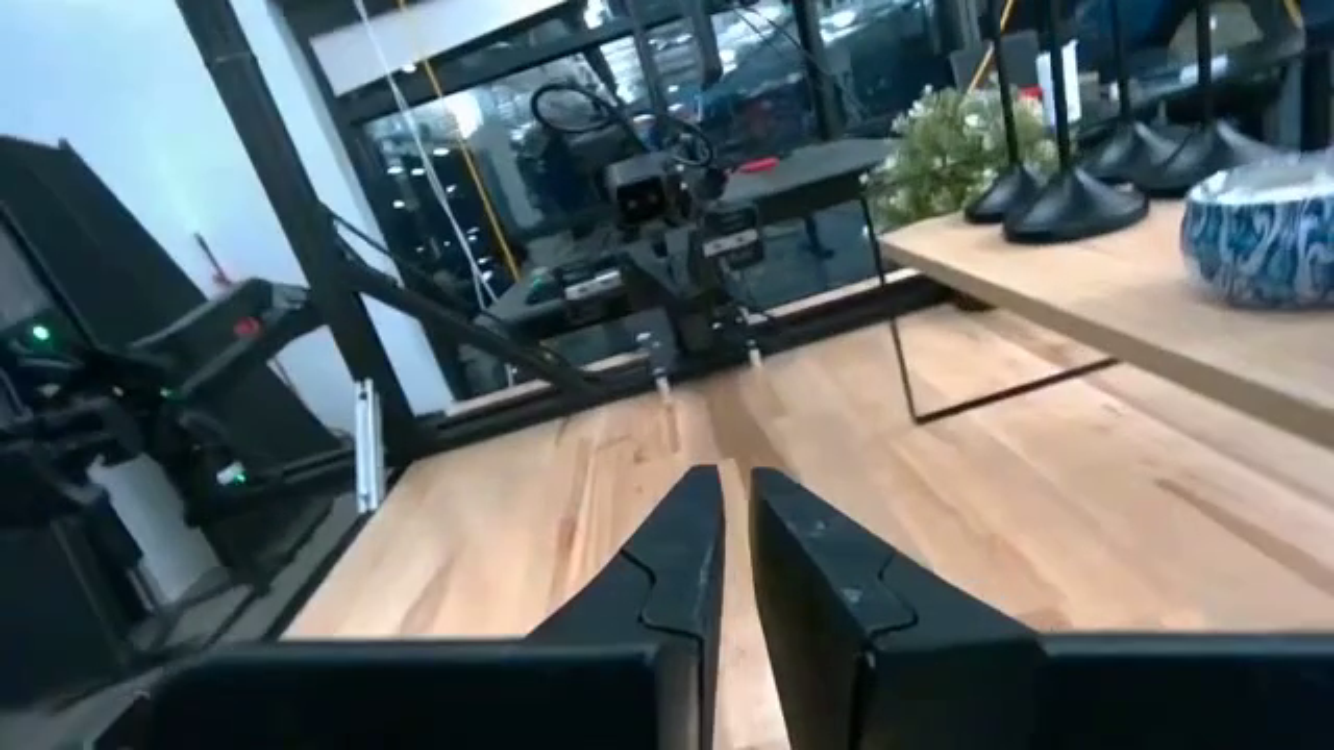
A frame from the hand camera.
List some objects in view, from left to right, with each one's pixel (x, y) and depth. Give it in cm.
1. green potted plant: [951, 144], 61.4 cm
2. black stand: [1014, 188], 41.3 cm
3. black stand: [1074, 205], 34.0 cm
4. black stand: [1126, 157], 41.6 cm
5. wooden shelf: [1130, 296], 25.1 cm
6. black stand: [1214, 146], 35.5 cm
7. blue white patterned bowl: [1260, 234], 20.0 cm

